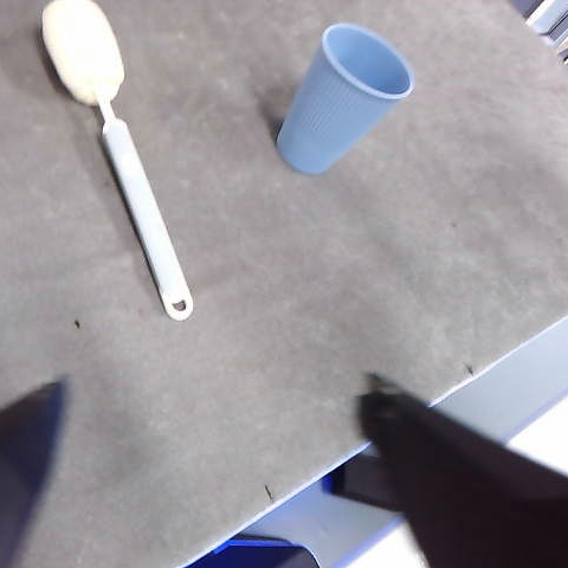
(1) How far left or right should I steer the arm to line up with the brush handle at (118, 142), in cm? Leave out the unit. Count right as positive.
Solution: -7
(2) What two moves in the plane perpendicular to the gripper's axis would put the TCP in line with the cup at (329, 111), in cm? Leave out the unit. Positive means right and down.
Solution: (9, -5)
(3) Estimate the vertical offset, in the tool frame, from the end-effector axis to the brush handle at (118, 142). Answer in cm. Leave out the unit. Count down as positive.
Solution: -3
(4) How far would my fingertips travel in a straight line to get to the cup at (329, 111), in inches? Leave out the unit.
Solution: 14
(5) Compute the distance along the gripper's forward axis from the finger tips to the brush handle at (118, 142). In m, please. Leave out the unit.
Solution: 0.31
